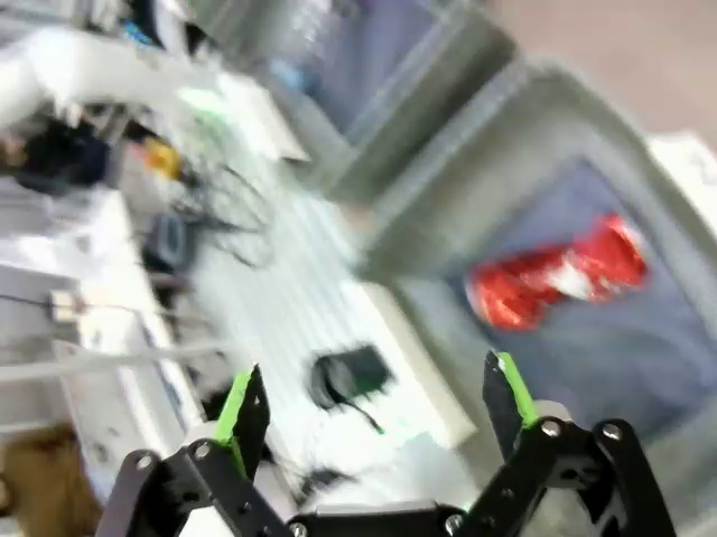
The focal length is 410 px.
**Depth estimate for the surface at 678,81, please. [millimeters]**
It's roughly 227 mm from the lens.

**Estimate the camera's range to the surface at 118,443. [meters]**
It's about 0.927 m away.

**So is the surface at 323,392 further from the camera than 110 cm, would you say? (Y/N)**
N

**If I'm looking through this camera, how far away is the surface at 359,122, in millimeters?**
Around 412 mm.

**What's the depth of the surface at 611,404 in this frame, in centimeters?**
Depth: 27.2 cm.

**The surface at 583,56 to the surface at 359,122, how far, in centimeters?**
My estimate is 23.6 cm.

